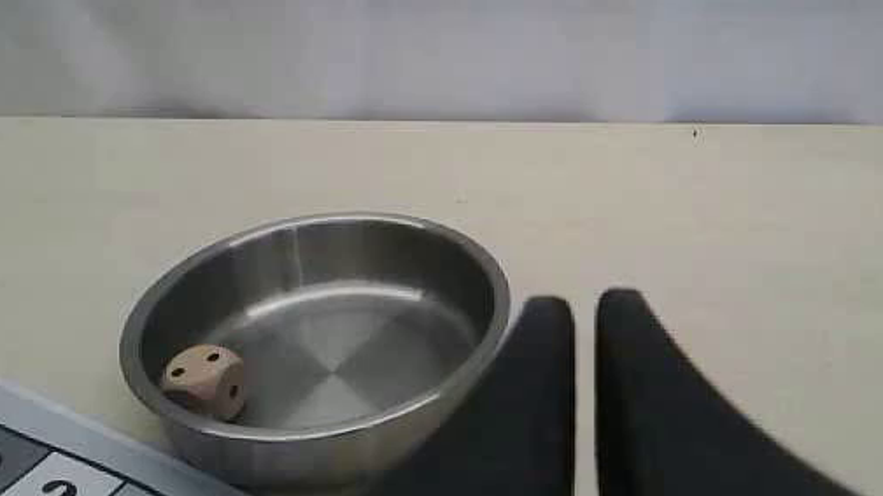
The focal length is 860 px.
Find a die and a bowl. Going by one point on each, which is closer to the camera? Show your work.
Die: at (204, 379), depth: about 39.6 cm
Bowl: at (309, 454), depth: about 35.7 cm
Compare the depths: 35.7 < 39.6
Answer: bowl
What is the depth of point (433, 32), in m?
0.679
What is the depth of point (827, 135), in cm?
72.9
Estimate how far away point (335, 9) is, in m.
0.666
